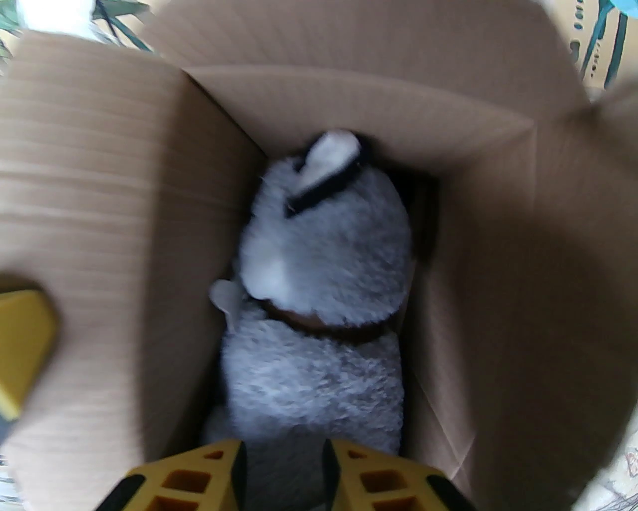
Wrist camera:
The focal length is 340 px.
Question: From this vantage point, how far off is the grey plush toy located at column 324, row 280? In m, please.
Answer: Somewhere near 0.152 m.

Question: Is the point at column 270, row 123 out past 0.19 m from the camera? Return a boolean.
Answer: false

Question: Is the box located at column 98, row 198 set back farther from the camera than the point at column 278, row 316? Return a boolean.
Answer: false

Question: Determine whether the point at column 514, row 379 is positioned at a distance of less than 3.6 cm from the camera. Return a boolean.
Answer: false

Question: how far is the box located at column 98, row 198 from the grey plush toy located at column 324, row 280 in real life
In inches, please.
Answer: I'd say 4.0 in.

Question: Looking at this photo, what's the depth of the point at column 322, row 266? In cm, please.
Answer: Depth: 15.2 cm.

